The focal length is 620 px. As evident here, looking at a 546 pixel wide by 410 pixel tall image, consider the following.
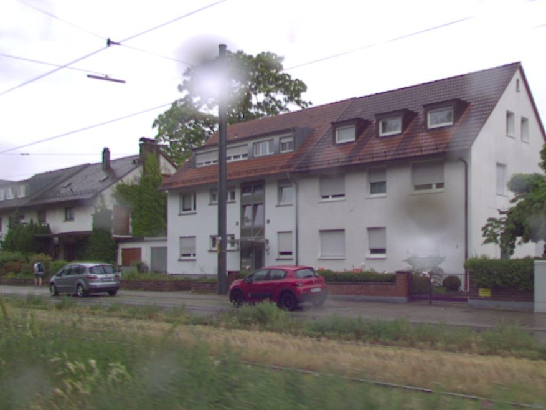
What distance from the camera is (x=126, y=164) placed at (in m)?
53.8

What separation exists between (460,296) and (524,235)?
4.83 metres

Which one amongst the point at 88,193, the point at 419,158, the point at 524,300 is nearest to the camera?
the point at 524,300

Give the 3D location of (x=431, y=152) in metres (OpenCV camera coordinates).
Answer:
(6.96, -2.25, 27.00)

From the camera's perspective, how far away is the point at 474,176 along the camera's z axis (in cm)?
2608

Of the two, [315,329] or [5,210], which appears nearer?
[315,329]

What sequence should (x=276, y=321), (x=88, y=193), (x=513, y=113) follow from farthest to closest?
(x=88, y=193)
(x=513, y=113)
(x=276, y=321)

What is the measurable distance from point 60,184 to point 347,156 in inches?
1373

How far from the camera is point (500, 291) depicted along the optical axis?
63.6 feet

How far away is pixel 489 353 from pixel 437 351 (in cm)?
100

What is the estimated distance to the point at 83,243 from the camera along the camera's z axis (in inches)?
1908

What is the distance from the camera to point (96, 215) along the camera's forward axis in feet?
156

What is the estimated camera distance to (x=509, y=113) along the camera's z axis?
95.1 ft

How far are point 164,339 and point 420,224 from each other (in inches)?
690

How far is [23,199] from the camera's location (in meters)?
57.8

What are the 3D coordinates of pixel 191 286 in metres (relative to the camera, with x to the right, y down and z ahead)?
(-4.31, 4.26, 33.40)

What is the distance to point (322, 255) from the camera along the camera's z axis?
31789mm

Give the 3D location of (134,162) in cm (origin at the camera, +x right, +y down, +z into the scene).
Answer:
(-1136, -336, 5302)

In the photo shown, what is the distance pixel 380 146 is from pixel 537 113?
840cm

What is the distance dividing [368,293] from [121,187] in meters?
30.4

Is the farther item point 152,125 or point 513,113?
point 152,125

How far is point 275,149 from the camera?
1416 inches

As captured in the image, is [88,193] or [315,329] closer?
[315,329]
